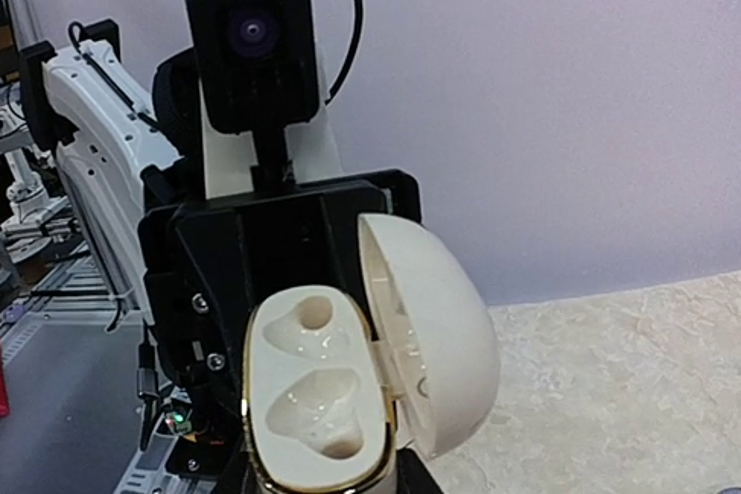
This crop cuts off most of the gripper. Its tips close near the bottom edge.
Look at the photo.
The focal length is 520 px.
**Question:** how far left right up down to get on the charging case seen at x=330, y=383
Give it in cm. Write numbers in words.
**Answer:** Zero centimetres to the right, then three centimetres up

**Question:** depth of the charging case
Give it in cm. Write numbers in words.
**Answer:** Eight centimetres

